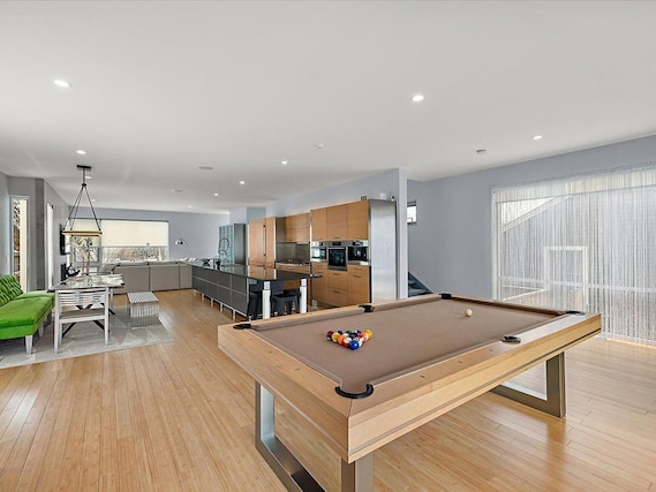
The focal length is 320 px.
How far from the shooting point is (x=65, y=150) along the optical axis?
13.8ft

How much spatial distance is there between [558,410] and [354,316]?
1651mm

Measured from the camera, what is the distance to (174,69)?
2309 millimetres

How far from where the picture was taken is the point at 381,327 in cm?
213

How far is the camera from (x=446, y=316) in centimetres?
246

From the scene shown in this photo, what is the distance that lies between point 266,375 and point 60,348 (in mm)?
4149

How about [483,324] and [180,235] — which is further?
[180,235]

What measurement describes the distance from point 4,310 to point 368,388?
5.04 meters

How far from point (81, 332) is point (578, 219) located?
736cm

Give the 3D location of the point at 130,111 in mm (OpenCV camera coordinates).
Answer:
(-1824, -1247, 3004)

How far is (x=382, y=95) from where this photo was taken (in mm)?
2755

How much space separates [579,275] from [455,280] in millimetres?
1950

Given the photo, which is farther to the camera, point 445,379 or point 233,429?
point 233,429

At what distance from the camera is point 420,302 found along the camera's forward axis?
2.96m

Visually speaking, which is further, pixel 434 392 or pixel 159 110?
pixel 159 110

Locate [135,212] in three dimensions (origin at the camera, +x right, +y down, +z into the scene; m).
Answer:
(-6.56, -1.13, 11.06)

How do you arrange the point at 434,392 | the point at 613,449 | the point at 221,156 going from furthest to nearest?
the point at 221,156 > the point at 613,449 > the point at 434,392

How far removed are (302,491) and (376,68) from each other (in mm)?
2644

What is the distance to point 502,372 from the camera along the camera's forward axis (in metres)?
1.52

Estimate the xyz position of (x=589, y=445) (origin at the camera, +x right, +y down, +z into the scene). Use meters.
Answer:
(1.67, 1.28, 2.08)

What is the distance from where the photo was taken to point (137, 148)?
4.15 metres

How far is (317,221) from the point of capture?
6773mm

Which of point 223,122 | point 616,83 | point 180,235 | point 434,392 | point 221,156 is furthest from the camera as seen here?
point 180,235
